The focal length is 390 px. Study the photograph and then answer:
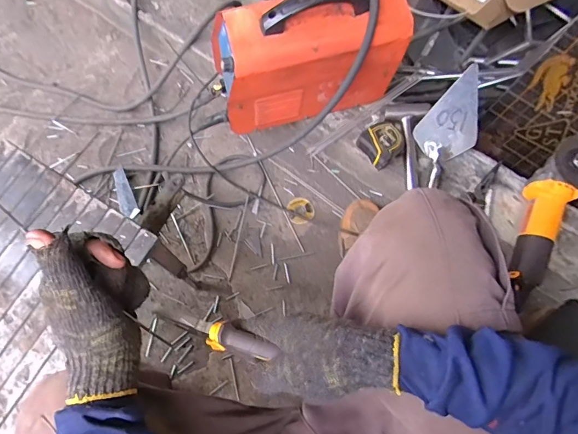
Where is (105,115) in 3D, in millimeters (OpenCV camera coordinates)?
(-456, -251, 942)

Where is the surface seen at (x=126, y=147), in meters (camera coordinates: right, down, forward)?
(-0.396, -0.168, 0.924)

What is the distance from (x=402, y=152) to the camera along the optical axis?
837mm

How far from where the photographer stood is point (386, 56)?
739 mm

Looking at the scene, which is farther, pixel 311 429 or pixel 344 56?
pixel 344 56

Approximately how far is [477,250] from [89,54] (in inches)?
40.44

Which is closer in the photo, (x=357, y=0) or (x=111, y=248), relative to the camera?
(x=111, y=248)

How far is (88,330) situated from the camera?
0.276 m

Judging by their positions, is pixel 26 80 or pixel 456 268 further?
pixel 26 80

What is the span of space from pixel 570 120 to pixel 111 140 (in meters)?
0.965

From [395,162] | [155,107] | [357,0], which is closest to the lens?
[357,0]

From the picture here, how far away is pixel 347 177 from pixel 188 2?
550 mm

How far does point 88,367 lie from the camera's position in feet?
0.926

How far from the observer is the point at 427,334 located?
0.330 metres

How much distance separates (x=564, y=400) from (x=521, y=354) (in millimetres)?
39

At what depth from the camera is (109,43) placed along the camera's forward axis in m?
1.009

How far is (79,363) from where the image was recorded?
0.283 metres

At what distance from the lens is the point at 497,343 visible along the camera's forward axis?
315 mm

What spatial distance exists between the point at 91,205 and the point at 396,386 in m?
0.393

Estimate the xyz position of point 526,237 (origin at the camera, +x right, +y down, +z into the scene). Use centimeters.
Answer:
(43.6, 4.2, 78.9)

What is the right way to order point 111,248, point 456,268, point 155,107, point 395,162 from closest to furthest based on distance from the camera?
point 111,248, point 456,268, point 395,162, point 155,107

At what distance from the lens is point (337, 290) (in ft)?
1.520

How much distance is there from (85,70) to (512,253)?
1.057 metres
